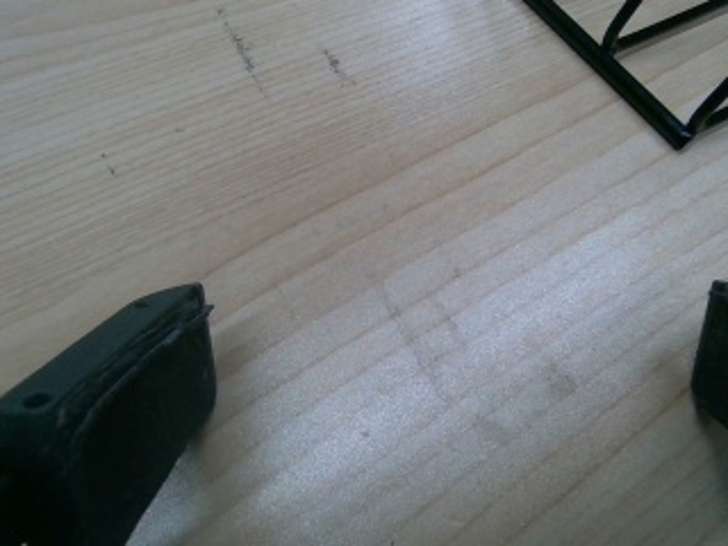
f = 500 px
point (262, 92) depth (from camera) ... 138 mm
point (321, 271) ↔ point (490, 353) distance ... 41 mm
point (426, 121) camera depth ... 129 mm
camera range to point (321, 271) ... 112 mm
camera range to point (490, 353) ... 100 mm
